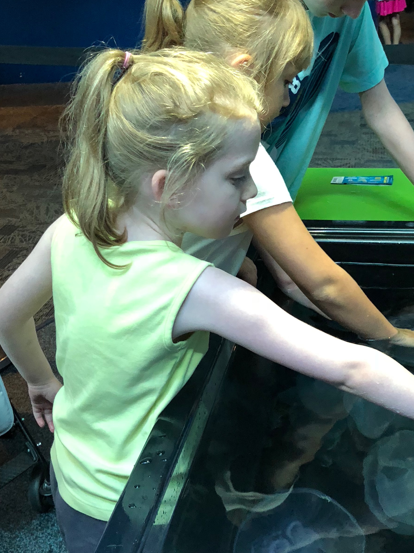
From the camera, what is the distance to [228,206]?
932 mm

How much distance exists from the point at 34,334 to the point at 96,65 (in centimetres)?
48

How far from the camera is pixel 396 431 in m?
1.23

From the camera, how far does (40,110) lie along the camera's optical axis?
6111 millimetres

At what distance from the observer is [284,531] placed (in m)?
1.01

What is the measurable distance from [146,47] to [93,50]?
1.14m

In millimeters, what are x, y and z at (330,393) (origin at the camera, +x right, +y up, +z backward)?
(225, -213, -1326)

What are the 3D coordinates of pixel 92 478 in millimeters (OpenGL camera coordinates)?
(-158, -278, -1029)

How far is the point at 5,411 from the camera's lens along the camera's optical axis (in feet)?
6.20

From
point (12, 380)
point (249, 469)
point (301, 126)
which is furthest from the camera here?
point (12, 380)

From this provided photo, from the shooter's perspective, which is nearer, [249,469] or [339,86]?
[249,469]

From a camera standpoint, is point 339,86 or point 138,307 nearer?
point 138,307

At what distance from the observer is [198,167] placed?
2.93ft

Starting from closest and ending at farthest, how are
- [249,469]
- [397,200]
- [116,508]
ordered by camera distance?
[116,508], [249,469], [397,200]

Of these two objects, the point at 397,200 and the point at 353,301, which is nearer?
the point at 353,301

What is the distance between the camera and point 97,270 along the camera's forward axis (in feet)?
3.14

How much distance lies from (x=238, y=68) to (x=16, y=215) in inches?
120

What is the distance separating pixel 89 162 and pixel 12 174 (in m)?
3.81

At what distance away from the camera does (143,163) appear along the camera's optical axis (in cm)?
90

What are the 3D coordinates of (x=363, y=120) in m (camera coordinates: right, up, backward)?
(1.09, 1.08, -5.11)

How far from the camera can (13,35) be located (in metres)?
5.04

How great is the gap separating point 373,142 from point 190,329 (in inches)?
158

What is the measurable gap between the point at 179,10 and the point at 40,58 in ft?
4.49
